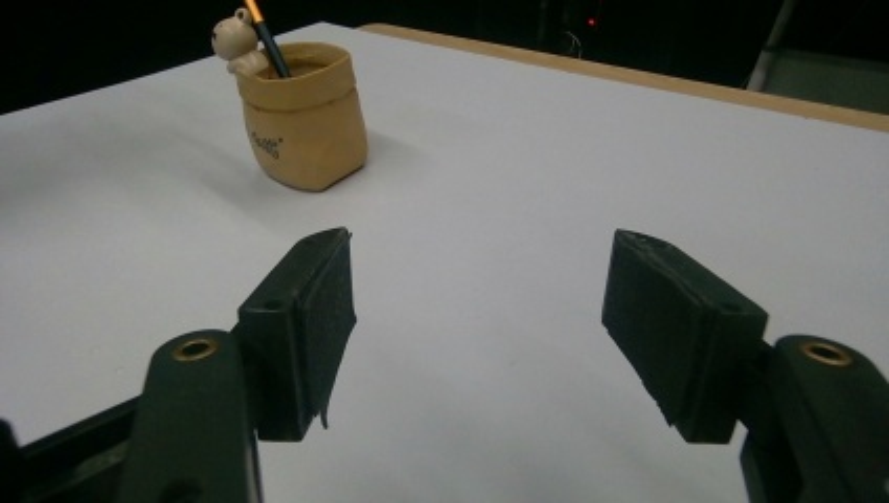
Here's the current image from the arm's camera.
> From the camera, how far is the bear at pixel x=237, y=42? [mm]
273 millimeters
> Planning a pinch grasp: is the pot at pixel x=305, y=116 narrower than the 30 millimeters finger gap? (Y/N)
N
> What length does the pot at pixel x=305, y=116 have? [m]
0.107 meters
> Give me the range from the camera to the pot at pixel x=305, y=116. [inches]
10.8 inches
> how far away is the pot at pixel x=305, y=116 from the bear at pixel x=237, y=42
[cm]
6.0 centimeters
